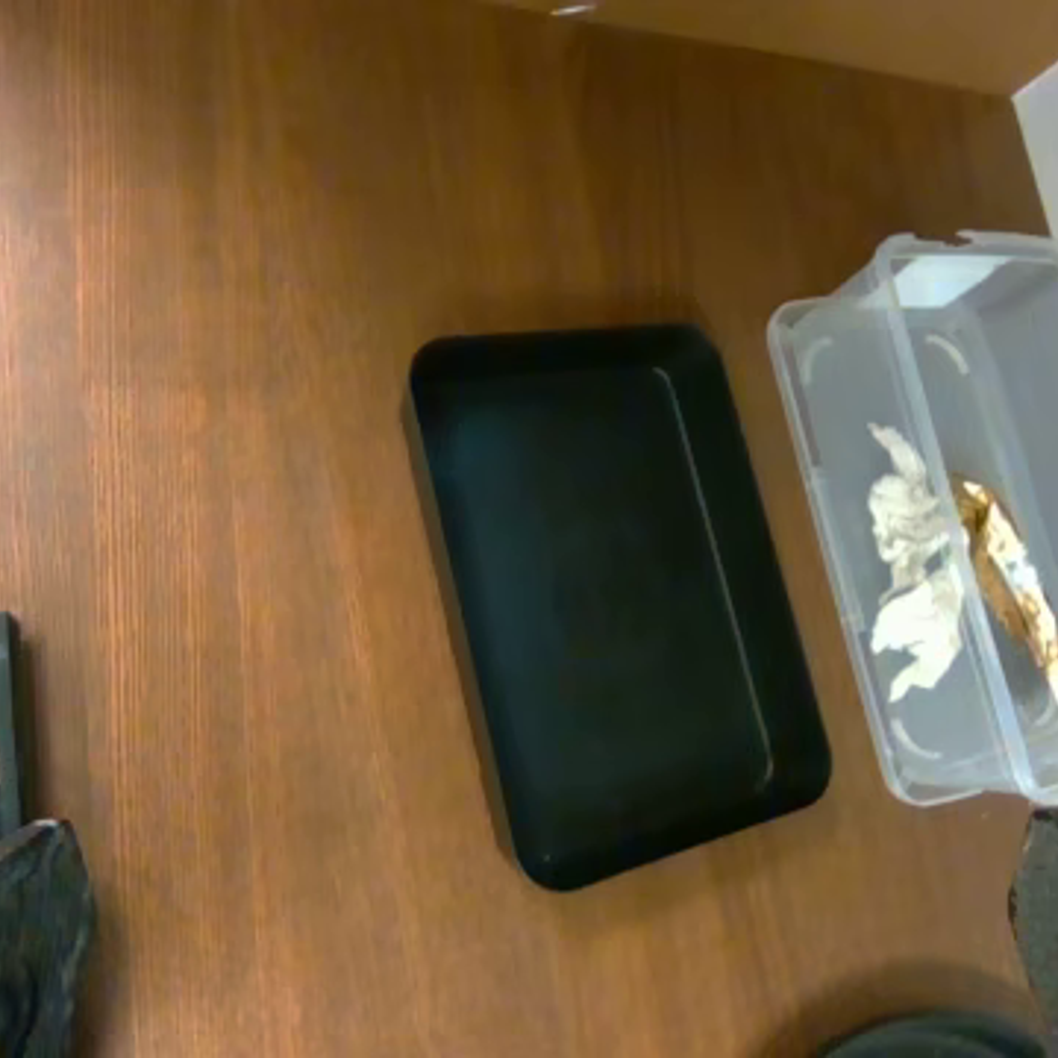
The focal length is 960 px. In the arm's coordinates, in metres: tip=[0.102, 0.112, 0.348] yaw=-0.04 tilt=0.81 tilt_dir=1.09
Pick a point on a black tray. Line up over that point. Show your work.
Black tray: at (633, 659)
Going straight down, the gripper lands at: (221, 796)
Error right in the picture ≈ 0.203 m
Error up in the picture ≈ 0.072 m
Picture right, in the arm's axes = (cos(yaw), sin(yaw)) = (cos(-0.04), sin(-0.04)) = (0.999, -0.040)
Picture up, in the arm's axes = (-sin(yaw), cos(yaw)) = (0.040, 0.999)
Move = error right × picture right + error up × picture up = 0.203 × (0.999, -0.040) + 0.072 × (0.040, 0.999) = (0.206, 0.064) m
Target = tip + move = (0.102, 0.112) + (0.206, 0.064) = (0.308, 0.176) m
Distance to move = √(0.206² + 0.064²) = 0.216 m
Lined up before moving (within 0.02 m)? 0.216 ≥ 0.02, so no
